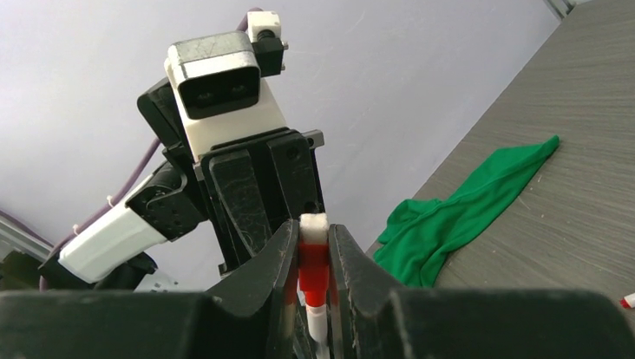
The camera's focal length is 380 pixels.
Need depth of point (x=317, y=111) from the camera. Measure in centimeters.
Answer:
That's 73.0 centimeters.
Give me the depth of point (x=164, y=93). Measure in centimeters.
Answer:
It's about 27.2 centimeters away.
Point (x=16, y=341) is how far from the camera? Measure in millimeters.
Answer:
It's roughly 31 millimeters from the lens.
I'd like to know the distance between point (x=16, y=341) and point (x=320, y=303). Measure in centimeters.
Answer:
My estimate is 13.1 centimeters.
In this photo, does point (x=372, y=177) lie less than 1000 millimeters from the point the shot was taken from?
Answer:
Yes
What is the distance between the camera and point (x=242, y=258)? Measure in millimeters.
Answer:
Looks like 230 millimeters.
